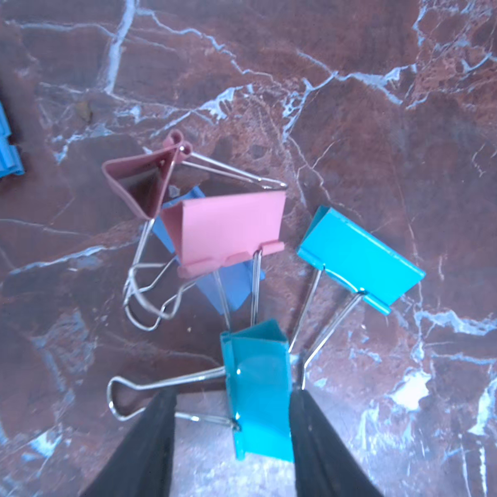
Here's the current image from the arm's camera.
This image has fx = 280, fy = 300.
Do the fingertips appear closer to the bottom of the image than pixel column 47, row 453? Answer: no
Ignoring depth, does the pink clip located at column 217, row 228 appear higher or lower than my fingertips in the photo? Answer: higher
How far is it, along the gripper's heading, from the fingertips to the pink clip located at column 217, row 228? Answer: 0.030 metres
